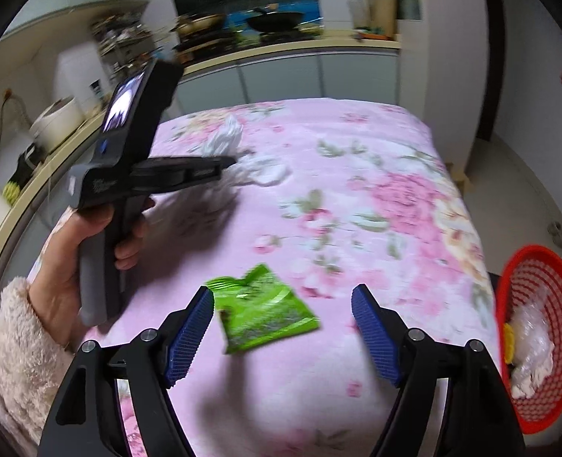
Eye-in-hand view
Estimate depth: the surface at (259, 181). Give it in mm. 238
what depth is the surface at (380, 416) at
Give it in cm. 8.4
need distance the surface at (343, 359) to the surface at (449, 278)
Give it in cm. 9.4
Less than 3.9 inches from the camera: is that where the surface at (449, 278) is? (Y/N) N
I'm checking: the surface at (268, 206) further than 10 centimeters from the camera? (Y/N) Y
